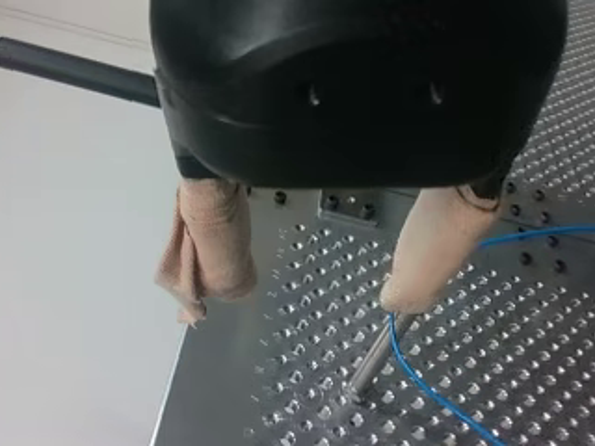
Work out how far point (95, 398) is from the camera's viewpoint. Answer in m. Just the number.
0.313
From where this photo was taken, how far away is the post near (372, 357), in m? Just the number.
0.317
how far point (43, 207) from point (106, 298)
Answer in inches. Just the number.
3.7
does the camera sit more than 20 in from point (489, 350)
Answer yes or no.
no
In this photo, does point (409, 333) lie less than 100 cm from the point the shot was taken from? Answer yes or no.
yes
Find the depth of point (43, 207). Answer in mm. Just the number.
401
